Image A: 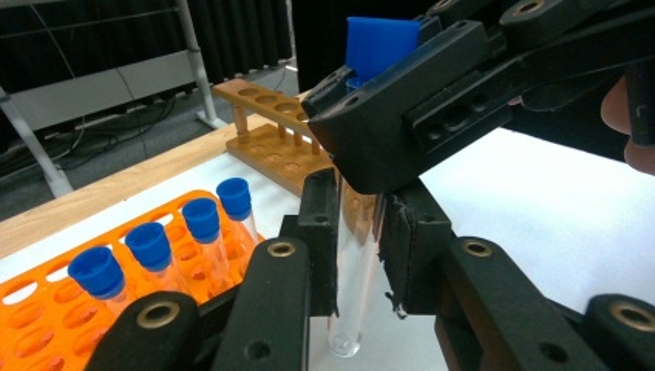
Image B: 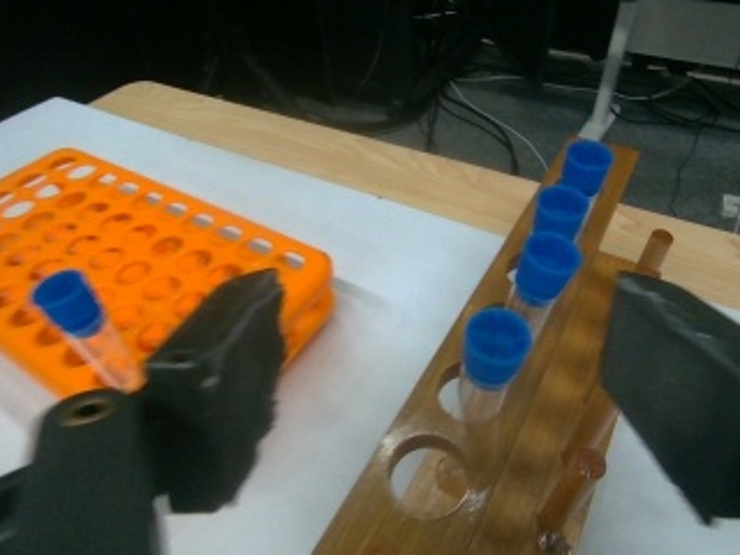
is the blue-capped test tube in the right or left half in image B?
left
